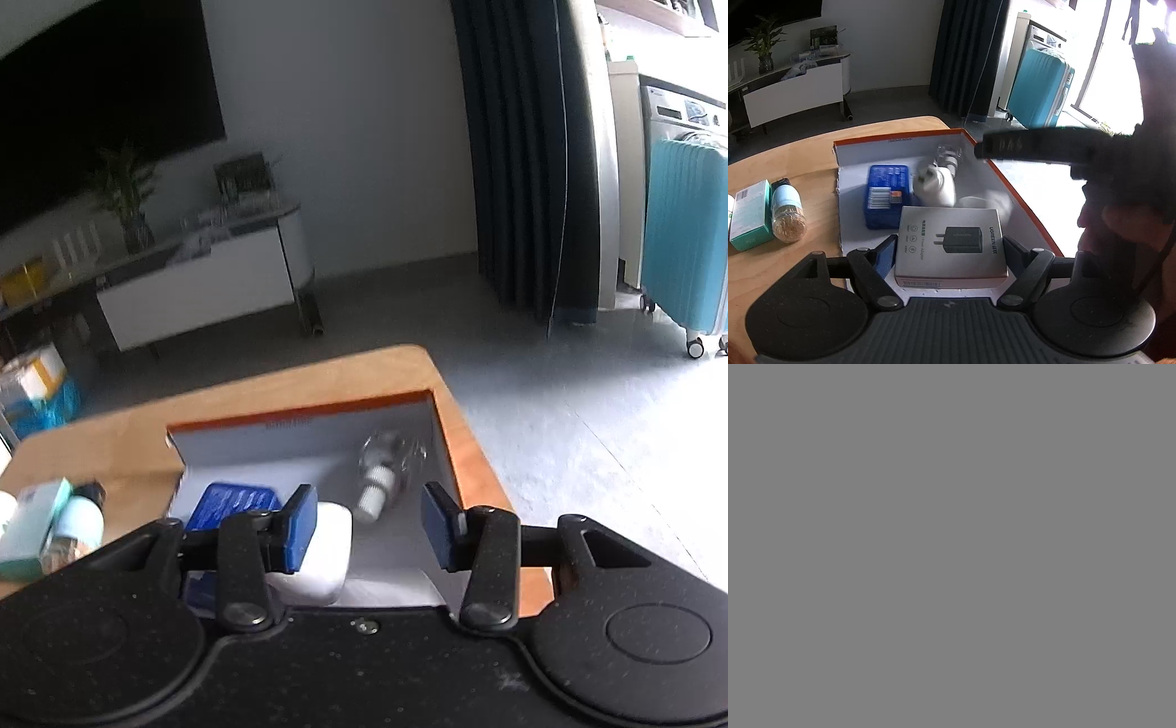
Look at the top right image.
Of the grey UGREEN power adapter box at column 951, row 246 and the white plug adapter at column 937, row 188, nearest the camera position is the grey UGREEN power adapter box.
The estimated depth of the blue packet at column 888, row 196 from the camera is 24.5 centimeters.
